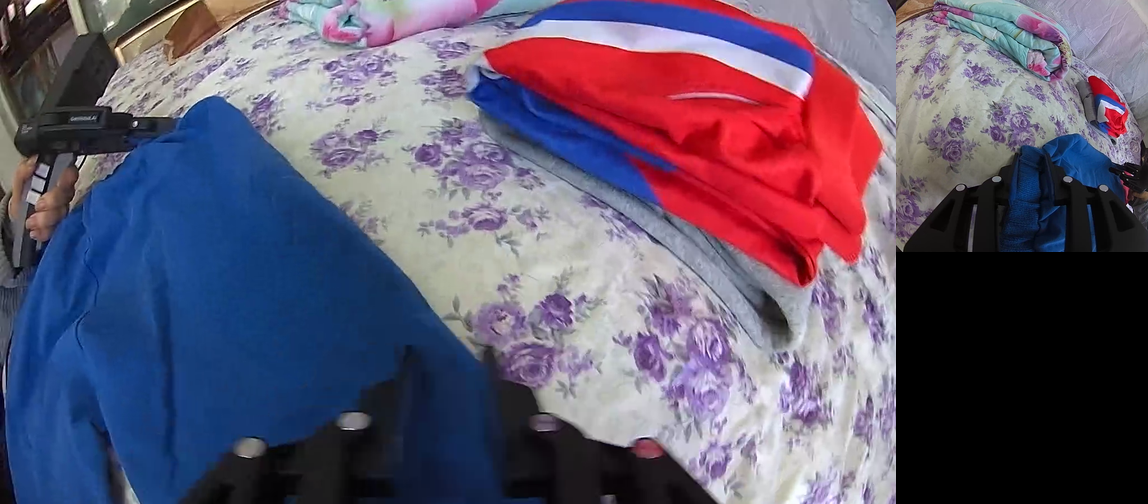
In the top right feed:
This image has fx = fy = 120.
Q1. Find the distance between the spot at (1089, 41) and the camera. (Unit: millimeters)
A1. Roughly 430 mm.

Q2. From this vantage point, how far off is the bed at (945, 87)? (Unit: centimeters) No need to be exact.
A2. Roughly 11 cm.

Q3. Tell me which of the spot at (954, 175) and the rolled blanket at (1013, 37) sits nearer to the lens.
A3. The spot at (954, 175).

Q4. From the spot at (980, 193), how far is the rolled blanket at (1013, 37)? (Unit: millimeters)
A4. Roughly 262 mm.

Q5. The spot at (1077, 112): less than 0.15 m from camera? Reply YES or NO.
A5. NO.

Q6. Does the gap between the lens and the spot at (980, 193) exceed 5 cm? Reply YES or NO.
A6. YES.

